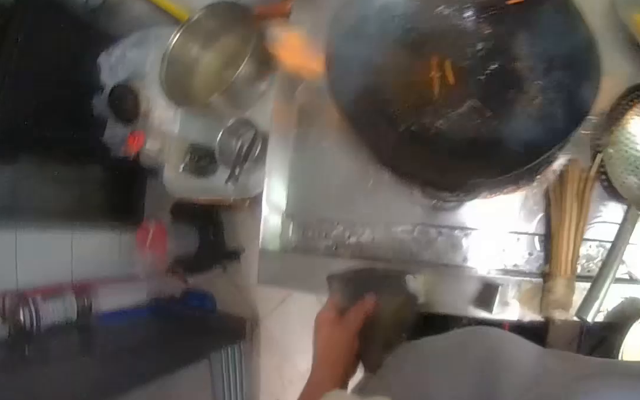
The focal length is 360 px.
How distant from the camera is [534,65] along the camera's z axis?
512 millimetres

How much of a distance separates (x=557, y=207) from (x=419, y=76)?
13.02 inches

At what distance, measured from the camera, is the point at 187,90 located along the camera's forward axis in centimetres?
91.0

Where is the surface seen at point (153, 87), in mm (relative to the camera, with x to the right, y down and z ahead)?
(-597, -397, 1136)

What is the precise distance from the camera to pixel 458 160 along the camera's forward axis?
1.988ft

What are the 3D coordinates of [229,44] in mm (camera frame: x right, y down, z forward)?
(-231, -371, 799)

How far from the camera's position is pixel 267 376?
4.594ft

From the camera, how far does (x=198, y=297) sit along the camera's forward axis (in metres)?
1.412

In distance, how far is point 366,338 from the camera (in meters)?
0.444

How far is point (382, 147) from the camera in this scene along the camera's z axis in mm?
632

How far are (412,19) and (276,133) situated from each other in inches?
14.71

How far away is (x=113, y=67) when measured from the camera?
1.076 m

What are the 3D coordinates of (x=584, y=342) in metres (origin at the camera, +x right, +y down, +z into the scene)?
(0.697, 0.376, 0.723)

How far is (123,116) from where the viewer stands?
1119mm

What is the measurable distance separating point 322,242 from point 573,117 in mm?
524
